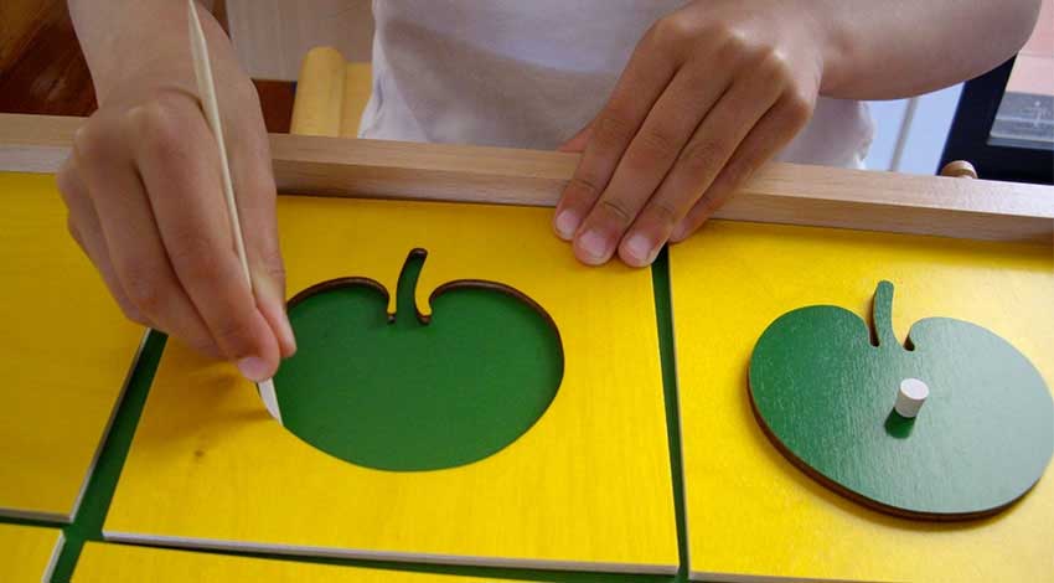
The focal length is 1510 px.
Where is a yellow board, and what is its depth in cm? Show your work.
Location: (442, 510)
Edge pixels: (129, 455), (660, 396)
Size in pixels = sqrt((660 - 129)^2 + (455 - 396)^2) = 534 px
Physical size ≈ 13.2 cm
Distance = focal length * physical size / size in pixels = 1510 * 13.2 / 534 = 37.3 cm
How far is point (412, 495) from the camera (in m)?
0.37
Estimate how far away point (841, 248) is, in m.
0.44
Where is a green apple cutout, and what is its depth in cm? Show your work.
Location: (890, 448)
Edge pixels: (752, 366), (1049, 453)
Size in pixels = sqrt((1049 - 752)^2 + (453 - 366)^2) = 309 px
Physical size ≈ 8.0 cm
Distance = focal length * physical size / size in pixels = 1510 * 8.0 / 309 = 39.1 cm
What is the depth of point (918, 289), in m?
0.42
